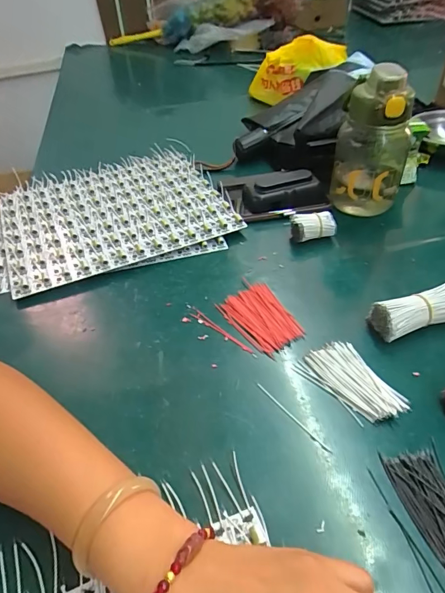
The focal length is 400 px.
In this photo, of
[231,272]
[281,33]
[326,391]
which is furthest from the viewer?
[281,33]

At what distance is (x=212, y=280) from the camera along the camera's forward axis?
47.0cm

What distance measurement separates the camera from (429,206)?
51.9 centimetres

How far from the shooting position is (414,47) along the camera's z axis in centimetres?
105.0

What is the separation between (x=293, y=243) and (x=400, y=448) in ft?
0.87

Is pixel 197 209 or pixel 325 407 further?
pixel 197 209

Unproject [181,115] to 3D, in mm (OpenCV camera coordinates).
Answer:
(-108, -473, 1045)

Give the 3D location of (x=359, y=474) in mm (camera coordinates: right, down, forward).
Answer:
(104, 135, 303)

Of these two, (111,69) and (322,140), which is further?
(111,69)

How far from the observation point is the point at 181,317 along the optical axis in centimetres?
42.6

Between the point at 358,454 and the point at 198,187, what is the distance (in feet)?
1.37

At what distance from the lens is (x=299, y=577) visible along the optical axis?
20.0 centimetres

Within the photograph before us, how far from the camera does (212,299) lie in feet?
1.45

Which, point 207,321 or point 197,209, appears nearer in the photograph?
point 207,321

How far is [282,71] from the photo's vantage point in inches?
28.76

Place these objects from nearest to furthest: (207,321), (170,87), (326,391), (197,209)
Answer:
1. (326,391)
2. (207,321)
3. (197,209)
4. (170,87)

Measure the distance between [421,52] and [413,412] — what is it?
109.9 centimetres

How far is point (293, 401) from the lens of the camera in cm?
34.9

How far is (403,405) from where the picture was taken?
336mm

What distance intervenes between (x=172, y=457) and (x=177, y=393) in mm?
58

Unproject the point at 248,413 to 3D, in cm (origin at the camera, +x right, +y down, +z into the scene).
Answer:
(2.3, 10.1, 34.5)

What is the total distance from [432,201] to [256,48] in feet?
2.42

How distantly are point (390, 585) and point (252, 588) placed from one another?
0.11 metres
